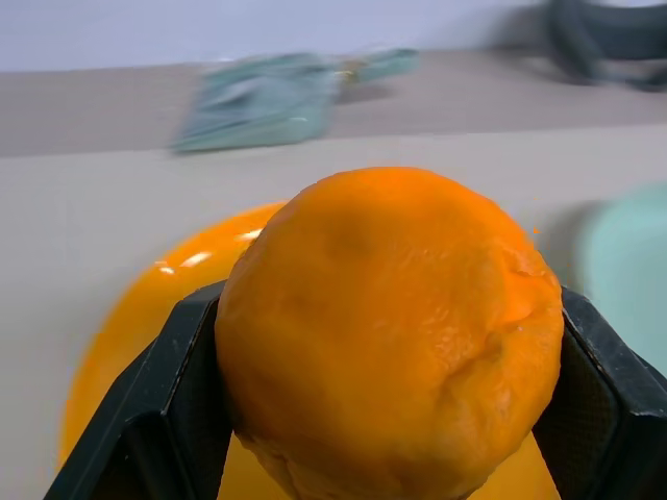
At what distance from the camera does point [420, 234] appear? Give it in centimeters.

Somewhere near 6.5 cm.

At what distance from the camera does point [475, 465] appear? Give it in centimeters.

Somewhere near 5.6 cm.

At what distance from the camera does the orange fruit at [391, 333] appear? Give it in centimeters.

Somewhere near 5.8 cm.

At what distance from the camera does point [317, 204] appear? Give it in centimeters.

Somewhere near 7.1 cm.

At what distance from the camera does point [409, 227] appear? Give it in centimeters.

Somewhere near 6.6 cm.

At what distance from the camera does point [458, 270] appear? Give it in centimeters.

Somewhere near 6.3 cm.

